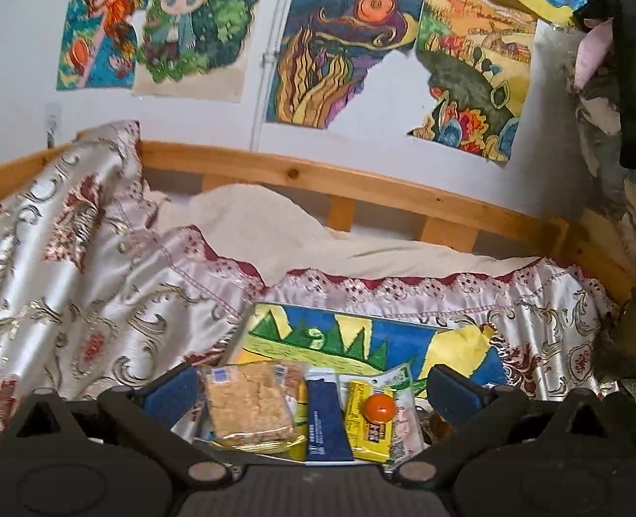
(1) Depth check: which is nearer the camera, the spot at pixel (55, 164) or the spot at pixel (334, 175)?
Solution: Looks like the spot at pixel (55, 164).
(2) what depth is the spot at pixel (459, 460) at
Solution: 0.060 m, roughly.
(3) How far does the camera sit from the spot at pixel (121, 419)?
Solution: 0.072 m.
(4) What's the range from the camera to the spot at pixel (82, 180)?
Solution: Maybe 0.434 m.
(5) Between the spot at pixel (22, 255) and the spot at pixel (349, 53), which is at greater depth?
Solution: The spot at pixel (349, 53), I'd say.
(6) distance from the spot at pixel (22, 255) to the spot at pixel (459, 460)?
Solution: Approximately 0.491 m.
